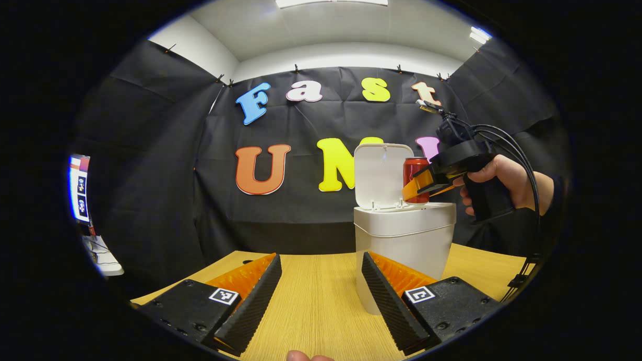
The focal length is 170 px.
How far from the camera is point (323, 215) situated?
2.442 ft

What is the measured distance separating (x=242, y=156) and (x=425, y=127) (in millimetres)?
1055

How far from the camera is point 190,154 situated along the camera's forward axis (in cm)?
68.0

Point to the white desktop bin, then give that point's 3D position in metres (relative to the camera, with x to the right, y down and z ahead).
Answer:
[404,240], at (0.128, 0.103, 0.216)

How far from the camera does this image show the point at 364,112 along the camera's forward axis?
0.847 metres

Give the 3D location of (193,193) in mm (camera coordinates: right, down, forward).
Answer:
(-665, 68, 683)

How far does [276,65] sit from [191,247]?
57.27 inches

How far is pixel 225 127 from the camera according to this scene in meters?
0.816

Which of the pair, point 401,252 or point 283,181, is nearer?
point 401,252

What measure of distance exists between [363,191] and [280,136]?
600 mm

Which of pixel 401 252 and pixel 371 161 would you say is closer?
pixel 401 252

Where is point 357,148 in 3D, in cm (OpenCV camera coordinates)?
(9.8, -9.6, 43.0)

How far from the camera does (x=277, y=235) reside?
0.723 meters

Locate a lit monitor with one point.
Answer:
[78, 188]

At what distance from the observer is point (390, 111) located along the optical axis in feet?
2.782

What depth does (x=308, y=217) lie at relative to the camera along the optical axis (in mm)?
741

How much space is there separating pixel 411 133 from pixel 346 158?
0.436m

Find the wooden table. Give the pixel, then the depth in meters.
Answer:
(315, 302), 0.311 meters

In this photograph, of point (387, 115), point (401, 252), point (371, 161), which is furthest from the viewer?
point (387, 115)

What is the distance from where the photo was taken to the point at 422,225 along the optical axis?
0.217m
